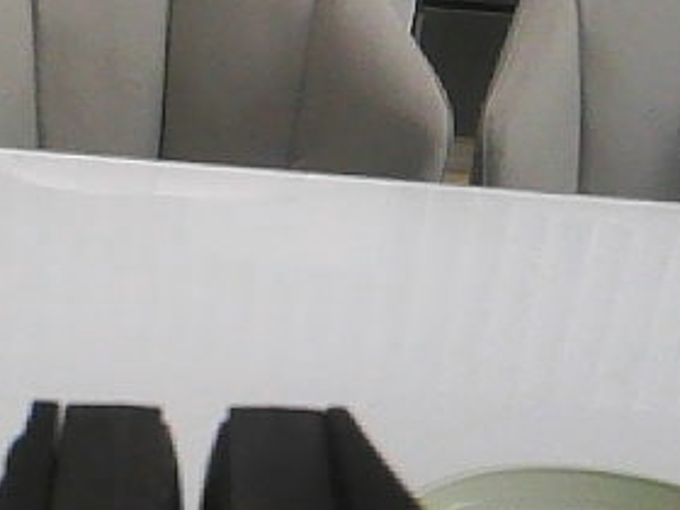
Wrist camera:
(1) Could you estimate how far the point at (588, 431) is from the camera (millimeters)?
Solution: The depth is 576 millimeters.
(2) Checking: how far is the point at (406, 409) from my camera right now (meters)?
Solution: Roughly 0.57 meters from the viewpoint.
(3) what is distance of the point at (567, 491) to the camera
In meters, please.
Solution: Somewhere near 0.48 meters.
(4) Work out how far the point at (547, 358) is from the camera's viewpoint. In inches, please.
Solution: About 25 inches from the camera.
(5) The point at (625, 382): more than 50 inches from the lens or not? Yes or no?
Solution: no
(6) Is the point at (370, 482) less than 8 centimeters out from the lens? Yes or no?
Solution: no
